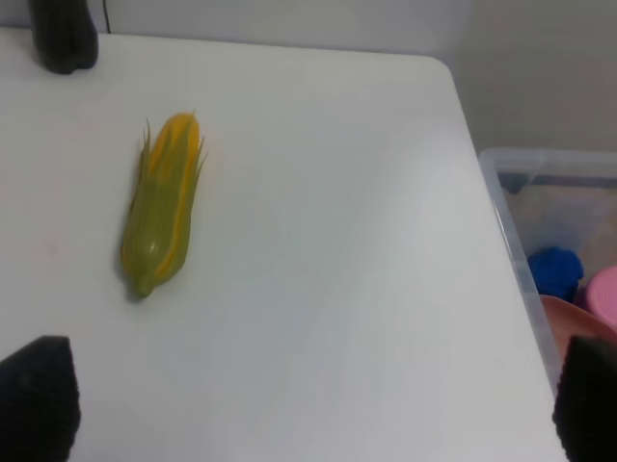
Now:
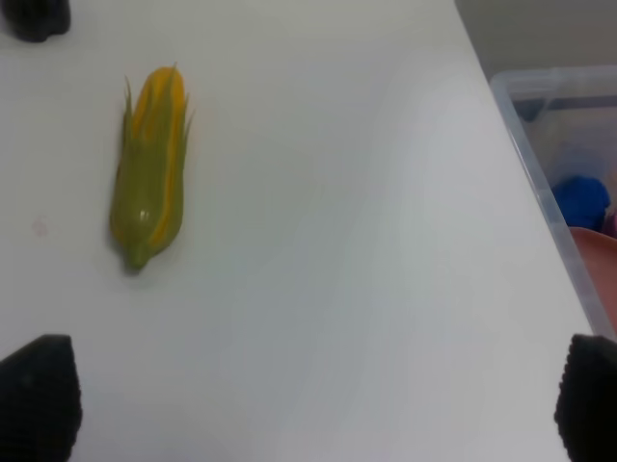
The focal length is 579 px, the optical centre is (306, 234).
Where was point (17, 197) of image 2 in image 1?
[33, 219]
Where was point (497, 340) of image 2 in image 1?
[467, 396]
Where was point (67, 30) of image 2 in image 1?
[93, 65]
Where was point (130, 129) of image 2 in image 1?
[147, 167]
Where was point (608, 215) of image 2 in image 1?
[581, 286]
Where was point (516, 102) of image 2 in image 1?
[501, 175]
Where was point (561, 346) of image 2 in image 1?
[524, 407]
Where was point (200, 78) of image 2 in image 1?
[214, 124]
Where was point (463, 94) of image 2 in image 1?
[454, 164]
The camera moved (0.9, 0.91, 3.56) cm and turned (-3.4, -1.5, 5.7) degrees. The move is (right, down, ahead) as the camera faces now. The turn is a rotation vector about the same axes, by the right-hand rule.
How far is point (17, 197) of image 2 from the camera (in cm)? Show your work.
In image 1: (33, 219)
Lens distortion: small
With the camera's turn undone = (33, 219) rotated by (3.4, 1.5, -5.7) degrees = (49, 211)
Parallax in x = 49 - 17 = 32 px
Pixels from centre = 49 - 306 = -257 px
Depth = (focal length · move right - pixels from centre · move ahead) / parallax = (579 · 0.9 - (-257) · 3.56) / 32 = (521.1 - (-914.92)) / 32 = 1436.02 / 32 = 44.9 cm
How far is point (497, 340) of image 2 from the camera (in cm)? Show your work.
In image 1: (467, 396)
Lens distortion: small
With the camera's turn undone = (467, 396) rotated by (3.4, 1.5, -5.7) degrees = (495, 343)
Parallax in y = 343 - 340 = 3 px, too small to triangulate
Estimated depth ≈ 39.9 cm
